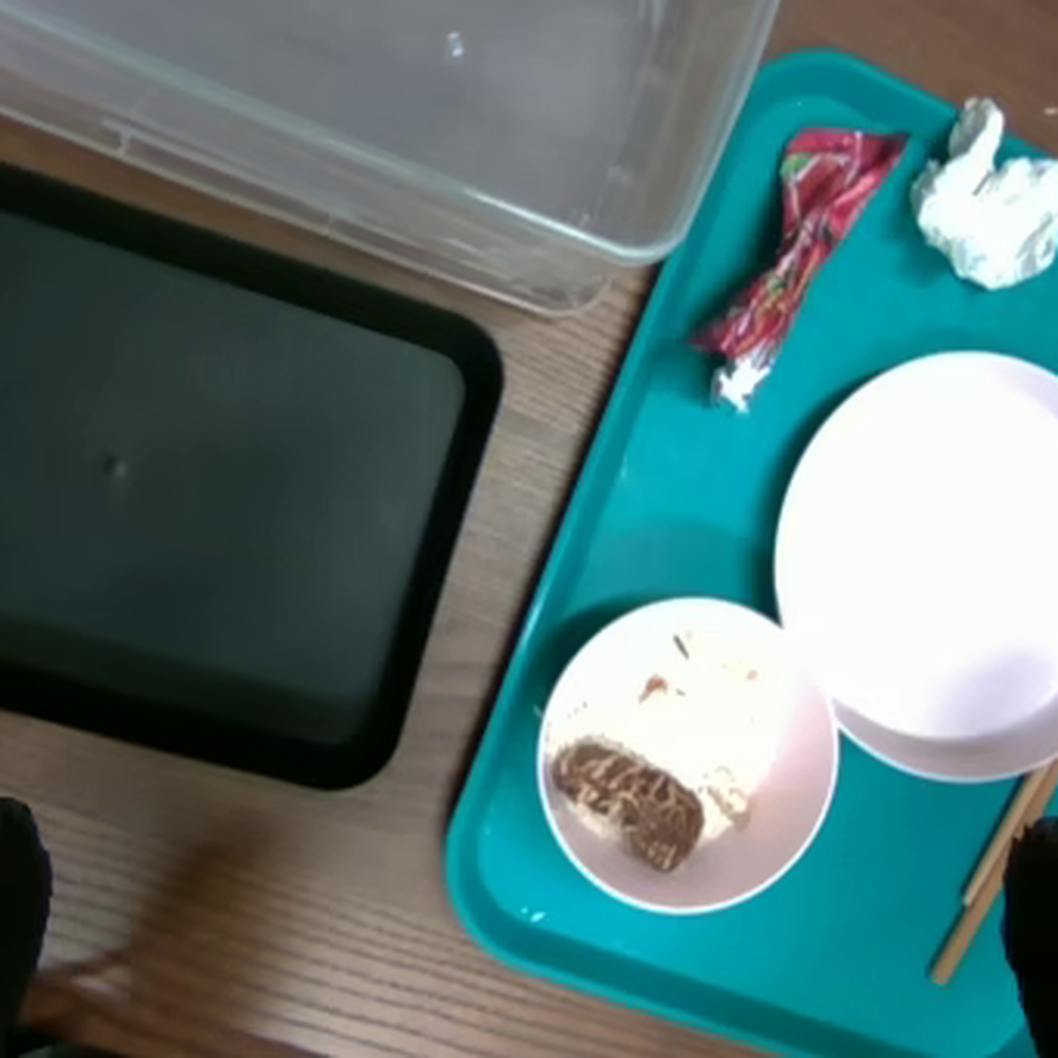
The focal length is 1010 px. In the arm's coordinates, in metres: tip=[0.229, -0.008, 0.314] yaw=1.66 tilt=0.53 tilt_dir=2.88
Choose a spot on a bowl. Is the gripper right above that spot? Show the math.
Bowl: at (752, 721)
Spot straight below the gripper: (370, 611)
Error right in the picture ≈ 0.155 m
Error up in the picture ≈ -0.044 m
Picture right, in the arm's axes = (cos(yaw), sin(yaw)) = (cos(1.66), sin(1.66)) = (-0.089, 0.996)
Picture up, in the arm's axes = (-sin(yaw), cos(yaw)) = (-0.996, -0.089)
Move = error right × picture right + error up × picture up = 0.155 × (-0.089, 0.996) + (-0.044) × (-0.996, -0.089) = (0.030, 0.158) m
Goal = tip + move = (0.229, -0.008) + (0.030, 0.158) = (0.259, 0.150) m
Length of the move = √(0.030² + 0.158²) = 0.161 m
Lined up (within 0.02 m)? 0.161 ≥ 0.02, so no
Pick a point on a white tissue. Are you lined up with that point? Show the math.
White tissue: at (994, 209)
Spot straight below the gripper: (370, 611)
Error right in the picture ≈ 0.259 m
Error up in the picture ≈ 0.172 m
Picture right, in the arm's axes = (cos(yaw), sin(yaw)) = (cos(1.66), sin(1.66)) = (-0.089, 0.996)
Picture up, in the arm's axes = (-sin(yaw), cos(yaw)) = (-0.996, -0.089)
Move = error right × picture right + error up × picture up = 0.259 × (-0.089, 0.996) + 0.172 × (-0.996, -0.089) = (-0.194, 0.243) m
Goal = tip + move = (0.229, -0.008) + (-0.194, 0.243) = (0.035, 0.235) m
Length of the move = √((-0.194)² + 0.243²) = 0.311 m
Lined up (within 0.02 m)? 0.311 ≥ 0.02, so no
